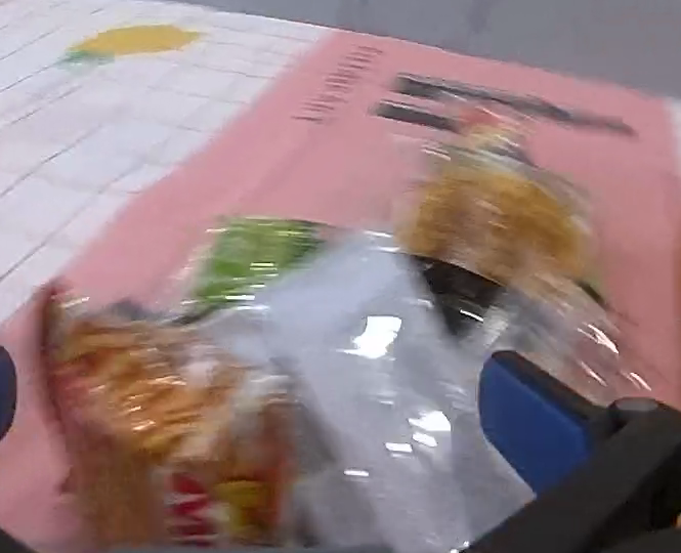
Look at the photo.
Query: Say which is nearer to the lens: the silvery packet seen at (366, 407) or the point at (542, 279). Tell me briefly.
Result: The silvery packet seen at (366, 407), it seems.
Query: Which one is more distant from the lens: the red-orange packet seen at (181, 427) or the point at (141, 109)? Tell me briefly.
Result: The point at (141, 109), I'd say.
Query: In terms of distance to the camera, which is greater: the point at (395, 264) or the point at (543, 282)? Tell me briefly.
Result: The farther one is the point at (543, 282).
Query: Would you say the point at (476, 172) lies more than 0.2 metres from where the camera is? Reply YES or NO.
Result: YES
